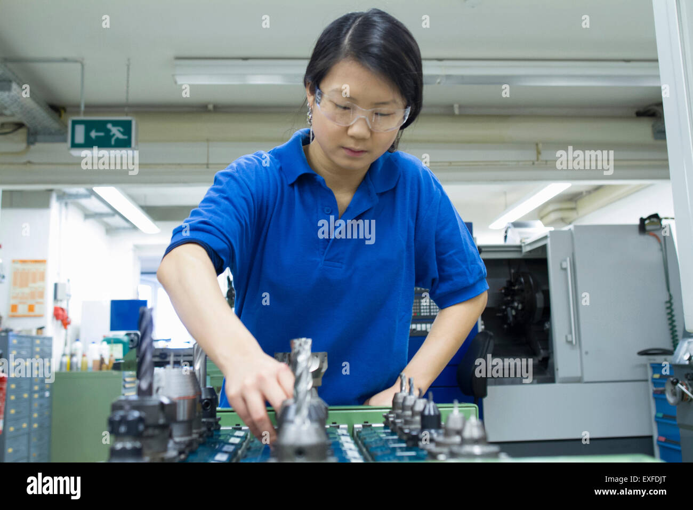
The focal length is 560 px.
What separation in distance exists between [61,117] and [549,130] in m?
5.29

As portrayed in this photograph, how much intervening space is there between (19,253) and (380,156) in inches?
271

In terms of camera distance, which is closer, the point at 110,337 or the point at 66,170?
the point at 66,170

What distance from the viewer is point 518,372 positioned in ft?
12.0

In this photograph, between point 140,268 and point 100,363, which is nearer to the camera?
point 100,363

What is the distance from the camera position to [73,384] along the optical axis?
5449mm

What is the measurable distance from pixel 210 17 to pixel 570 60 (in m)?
3.22

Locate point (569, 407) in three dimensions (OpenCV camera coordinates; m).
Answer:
(1.40, 0.96, 3.50)

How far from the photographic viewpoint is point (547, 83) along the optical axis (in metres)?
4.85

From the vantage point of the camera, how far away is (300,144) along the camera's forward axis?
1.28m

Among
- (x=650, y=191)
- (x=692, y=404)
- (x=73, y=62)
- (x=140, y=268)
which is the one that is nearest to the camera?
(x=692, y=404)

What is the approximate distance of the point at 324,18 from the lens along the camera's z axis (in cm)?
438

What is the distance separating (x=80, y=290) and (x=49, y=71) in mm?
3891

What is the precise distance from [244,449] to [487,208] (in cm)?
934

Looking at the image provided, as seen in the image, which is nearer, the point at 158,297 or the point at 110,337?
the point at 110,337

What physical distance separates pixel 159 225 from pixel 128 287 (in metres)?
1.26

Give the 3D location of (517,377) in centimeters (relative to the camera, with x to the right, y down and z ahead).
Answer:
(110, 79, 357)

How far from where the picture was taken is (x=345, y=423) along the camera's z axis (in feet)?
3.13

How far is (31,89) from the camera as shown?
513 centimetres

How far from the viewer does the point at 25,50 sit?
4.82m

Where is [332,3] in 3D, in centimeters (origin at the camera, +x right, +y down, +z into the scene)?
(-10, -191, 422)

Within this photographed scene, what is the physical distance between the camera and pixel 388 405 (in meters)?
1.05
